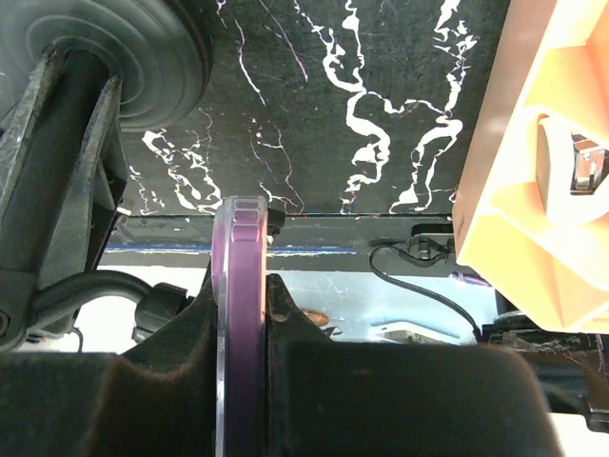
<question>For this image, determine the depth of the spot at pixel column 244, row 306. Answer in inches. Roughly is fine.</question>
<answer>Somewhere near 4 in.</answer>
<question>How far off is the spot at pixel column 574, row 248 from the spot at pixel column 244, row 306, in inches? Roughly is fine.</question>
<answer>Straight line: 8 in.</answer>
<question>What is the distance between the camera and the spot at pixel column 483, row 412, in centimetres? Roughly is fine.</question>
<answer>Its depth is about 3 cm.</answer>
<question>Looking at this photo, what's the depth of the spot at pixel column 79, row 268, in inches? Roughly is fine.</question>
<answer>7 in or so.</answer>
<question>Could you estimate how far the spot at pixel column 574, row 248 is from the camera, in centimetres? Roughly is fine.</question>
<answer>The spot at pixel column 574, row 248 sits about 22 cm away.</answer>
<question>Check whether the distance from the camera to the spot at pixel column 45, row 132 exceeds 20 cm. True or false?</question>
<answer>false</answer>
